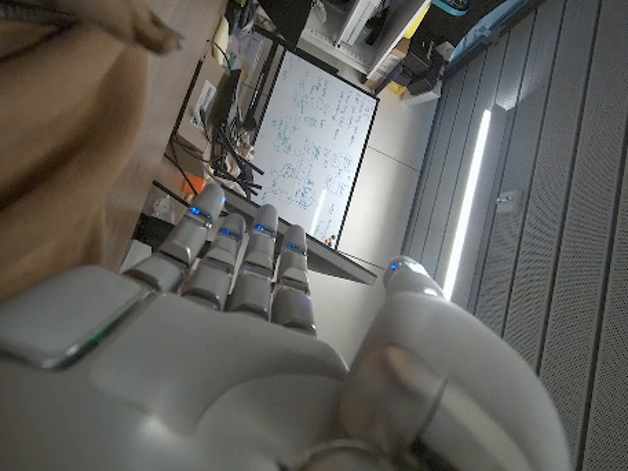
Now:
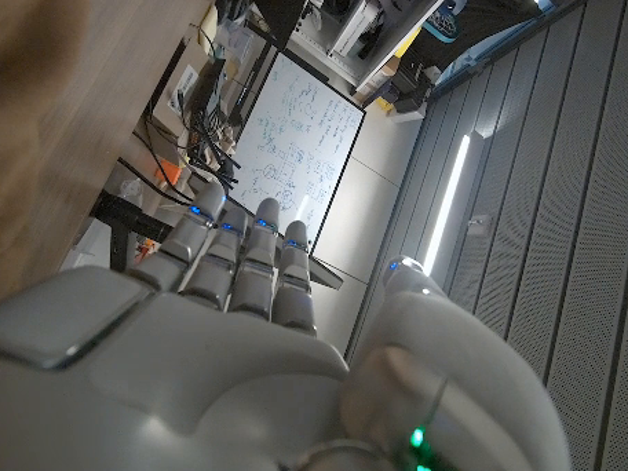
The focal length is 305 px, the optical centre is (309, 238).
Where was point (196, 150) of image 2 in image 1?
[219, 162]
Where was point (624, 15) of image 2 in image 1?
out of view
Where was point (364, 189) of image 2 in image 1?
[383, 177]
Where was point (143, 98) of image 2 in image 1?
[170, 121]
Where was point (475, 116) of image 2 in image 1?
[495, 88]
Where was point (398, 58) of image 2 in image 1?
[408, 39]
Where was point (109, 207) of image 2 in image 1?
[145, 227]
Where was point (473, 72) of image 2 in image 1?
[488, 42]
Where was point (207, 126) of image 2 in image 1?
[228, 136]
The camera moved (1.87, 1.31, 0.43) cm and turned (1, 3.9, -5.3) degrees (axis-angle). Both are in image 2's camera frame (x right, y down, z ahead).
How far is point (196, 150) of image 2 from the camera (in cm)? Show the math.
Same point in image 1: (219, 162)
Lens distortion: small, but non-square pixels can throw off triangulation
Depth by eye ≈ 77.1 cm
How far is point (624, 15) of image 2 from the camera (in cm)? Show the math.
Same point in image 1: out of view, so can't triangulate
Depth by eye ≈ 154.5 cm
